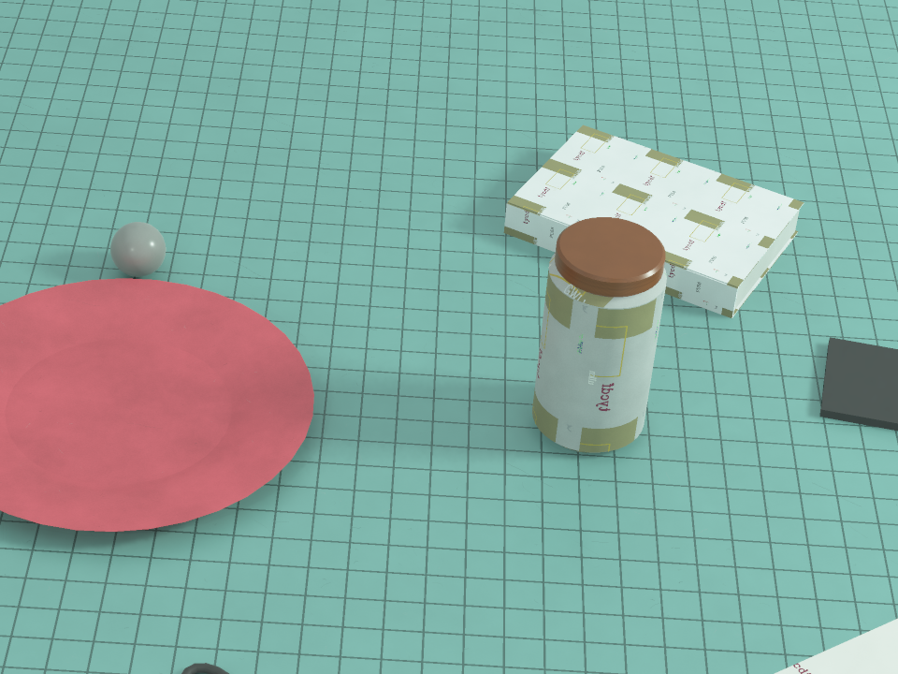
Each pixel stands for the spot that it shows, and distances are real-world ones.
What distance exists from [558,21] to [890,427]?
0.57 m

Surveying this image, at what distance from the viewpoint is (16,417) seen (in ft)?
4.73

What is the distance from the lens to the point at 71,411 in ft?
4.75

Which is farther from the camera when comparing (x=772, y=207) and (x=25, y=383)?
(x=772, y=207)

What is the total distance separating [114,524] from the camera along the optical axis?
1.35 meters

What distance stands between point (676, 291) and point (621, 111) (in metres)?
0.25

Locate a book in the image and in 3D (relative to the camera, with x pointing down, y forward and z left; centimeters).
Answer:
(670, 200), at (-10.3, 164.7, -16.8)

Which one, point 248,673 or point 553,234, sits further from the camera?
point 553,234

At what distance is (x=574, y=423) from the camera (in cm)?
143.5

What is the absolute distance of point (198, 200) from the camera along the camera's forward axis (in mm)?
1655

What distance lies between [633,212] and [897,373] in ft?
0.77

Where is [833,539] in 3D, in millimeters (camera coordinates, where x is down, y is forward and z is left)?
(131, 1406, -249)

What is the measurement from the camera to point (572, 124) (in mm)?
1773

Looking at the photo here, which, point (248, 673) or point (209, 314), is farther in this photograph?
point (209, 314)

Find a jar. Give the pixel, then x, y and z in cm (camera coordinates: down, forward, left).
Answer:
(599, 334), at (-0.1, 138.6, -9.6)

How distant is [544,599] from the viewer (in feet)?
4.42

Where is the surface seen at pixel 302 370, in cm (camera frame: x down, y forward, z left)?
(2.3, 148.2, 10.0)

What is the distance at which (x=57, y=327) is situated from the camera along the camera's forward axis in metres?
1.51

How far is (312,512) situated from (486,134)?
1.538 ft
